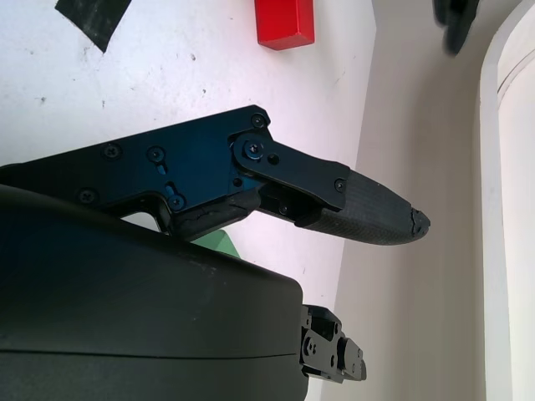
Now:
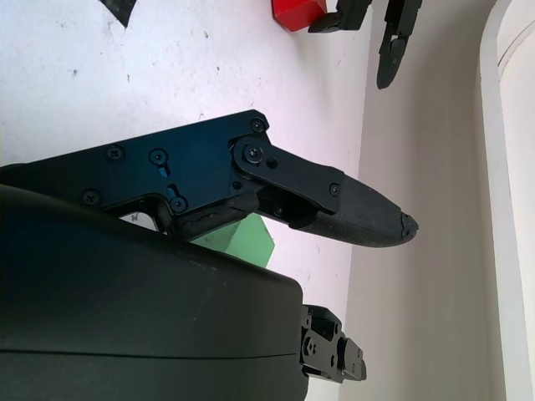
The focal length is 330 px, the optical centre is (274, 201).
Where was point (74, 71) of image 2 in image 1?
[42, 99]
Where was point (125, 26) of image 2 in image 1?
[103, 51]
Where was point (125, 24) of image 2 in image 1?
[103, 49]
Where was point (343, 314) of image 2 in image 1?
hidden
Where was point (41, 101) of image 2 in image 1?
[2, 131]
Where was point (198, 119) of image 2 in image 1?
hidden
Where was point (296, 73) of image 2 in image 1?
[290, 92]
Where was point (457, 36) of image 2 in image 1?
[459, 58]
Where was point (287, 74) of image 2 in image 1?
[281, 94]
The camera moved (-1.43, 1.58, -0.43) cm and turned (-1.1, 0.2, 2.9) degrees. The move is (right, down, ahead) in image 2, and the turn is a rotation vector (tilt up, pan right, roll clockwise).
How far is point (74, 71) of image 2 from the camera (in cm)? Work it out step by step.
Same point in image 1: (42, 99)
Lens distortion: small
With the camera's turn undone = (42, 99) rotated by (1.1, -0.2, -2.9) degrees = (34, 104)
Parallax in x = 34 - 74 = -40 px
Pixels from centre = 34 - 274 = -240 px
Depth = (focal length * move right - pixels from centre * move ahead) / parallax = (330 * (-1.43) - (-240) * (-0.43)) / (-40) = (-471.9 - 103.2) / (-40) = -575.1 / (-40) = 14.4 cm
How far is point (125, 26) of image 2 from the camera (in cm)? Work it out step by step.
Same point in image 1: (103, 51)
Lens distortion: small
With the camera's turn undone = (103, 51) rotated by (1.1, -0.2, -2.9) degrees = (92, 52)
Parallax in x = 92 - 125 = -33 px
Pixels from centre = 92 - 274 = -182 px
Depth = (focal length * move right - pixels from centre * move ahead) / parallax = (330 * (-1.43) - (-182) * (-0.43)) / (-33) = (-471.9 - 78.26) / (-33) = -550.16 / (-33) = 16.7 cm
